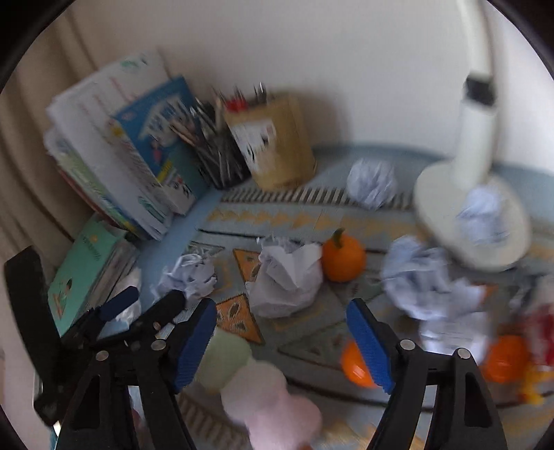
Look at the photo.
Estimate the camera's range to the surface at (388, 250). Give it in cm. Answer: The depth is 18.0 cm.
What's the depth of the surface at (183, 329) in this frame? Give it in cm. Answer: It's 8.1 cm away.
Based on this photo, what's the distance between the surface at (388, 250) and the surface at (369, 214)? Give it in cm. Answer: Estimated: 5.0 cm.
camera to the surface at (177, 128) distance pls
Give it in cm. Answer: The depth is 27.1 cm.
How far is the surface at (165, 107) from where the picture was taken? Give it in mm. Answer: The surface at (165, 107) sits about 245 mm away.
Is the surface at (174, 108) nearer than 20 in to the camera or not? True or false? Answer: True
